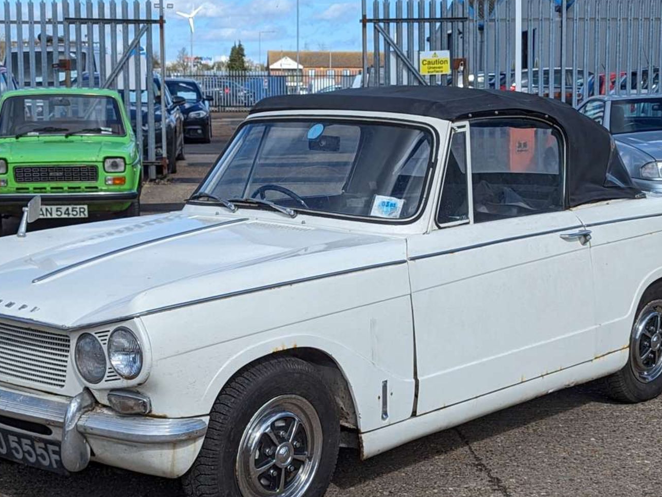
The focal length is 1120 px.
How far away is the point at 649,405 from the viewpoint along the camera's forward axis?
6.02m

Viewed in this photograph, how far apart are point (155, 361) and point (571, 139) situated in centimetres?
273

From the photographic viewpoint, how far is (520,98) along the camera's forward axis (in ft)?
18.2

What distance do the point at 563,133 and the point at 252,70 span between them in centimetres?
5910

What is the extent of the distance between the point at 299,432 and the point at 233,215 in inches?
54.8

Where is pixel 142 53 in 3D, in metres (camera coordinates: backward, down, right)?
(-18.34, -3.17, -3.07)

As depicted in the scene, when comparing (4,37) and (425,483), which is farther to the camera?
(4,37)

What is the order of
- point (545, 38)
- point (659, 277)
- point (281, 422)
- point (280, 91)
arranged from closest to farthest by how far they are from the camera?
point (281, 422) → point (659, 277) → point (545, 38) → point (280, 91)

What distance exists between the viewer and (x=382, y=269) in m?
4.44

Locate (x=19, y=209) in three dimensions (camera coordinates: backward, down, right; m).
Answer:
(-12.06, -0.42, -3.35)

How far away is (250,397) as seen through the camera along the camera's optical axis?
13.1 feet

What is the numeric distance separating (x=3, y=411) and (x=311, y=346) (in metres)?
1.16

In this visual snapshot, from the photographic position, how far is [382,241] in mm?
4610

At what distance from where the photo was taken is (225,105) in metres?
51.3

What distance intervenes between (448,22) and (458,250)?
47.5ft

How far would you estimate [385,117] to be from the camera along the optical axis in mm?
5063

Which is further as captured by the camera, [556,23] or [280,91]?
[280,91]

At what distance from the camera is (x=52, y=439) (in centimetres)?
403

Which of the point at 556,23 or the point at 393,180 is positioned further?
the point at 556,23

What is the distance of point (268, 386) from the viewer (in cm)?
403

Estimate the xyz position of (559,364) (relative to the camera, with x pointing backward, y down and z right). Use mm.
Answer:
(-5252, 543, 1074)

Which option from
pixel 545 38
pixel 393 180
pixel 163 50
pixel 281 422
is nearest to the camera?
pixel 281 422

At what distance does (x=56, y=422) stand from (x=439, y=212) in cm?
185
